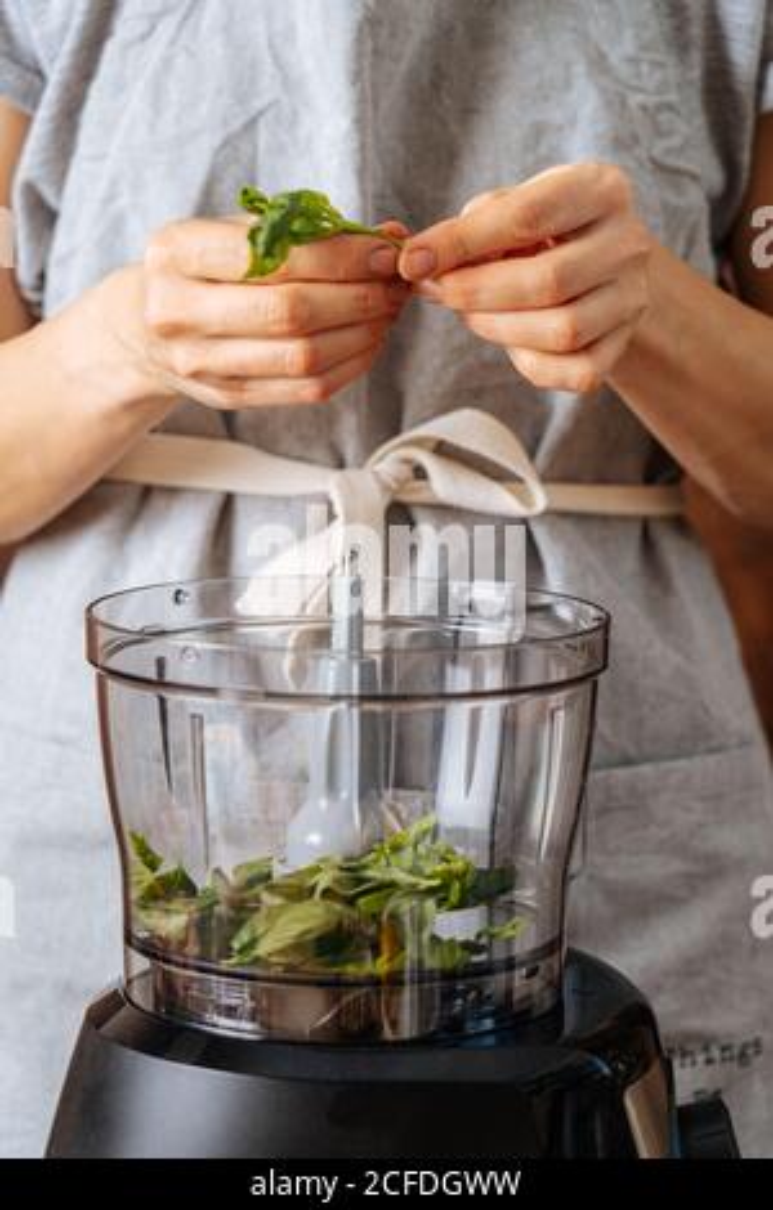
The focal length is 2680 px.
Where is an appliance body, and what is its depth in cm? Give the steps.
Position in the image: (390, 1087)
Opposite edges: (65, 1092), (720, 1103)
Size in the image = √((720 − 65)² + (1103 − 1092)²) = 655 px
True size ≈ 22.4 cm
Distance = focal length × true size ÷ size in the image = 2680 × 22.4 ÷ 655 = 91.7 cm
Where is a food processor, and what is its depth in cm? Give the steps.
Position in the image: (359, 884)
Opposite edges: (256, 585), (447, 1152)
Size in the image = √((447 − 256)² + (1152 − 585)²) = 598 px
True size ≈ 21.6 cm
Distance = focal length × true size ÷ size in the image = 2680 × 21.6 ÷ 598 = 96.8 cm
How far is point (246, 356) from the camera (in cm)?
104.4
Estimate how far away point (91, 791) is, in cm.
120.3
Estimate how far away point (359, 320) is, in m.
1.045
